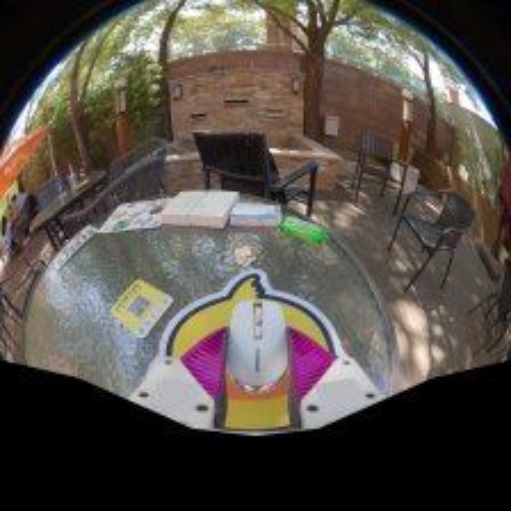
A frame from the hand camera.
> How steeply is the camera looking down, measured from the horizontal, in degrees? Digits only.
42
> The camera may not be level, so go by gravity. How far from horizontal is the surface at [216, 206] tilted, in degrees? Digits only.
3
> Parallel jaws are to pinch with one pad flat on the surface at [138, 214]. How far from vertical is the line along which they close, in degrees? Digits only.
0
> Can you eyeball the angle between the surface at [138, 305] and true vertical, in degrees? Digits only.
90
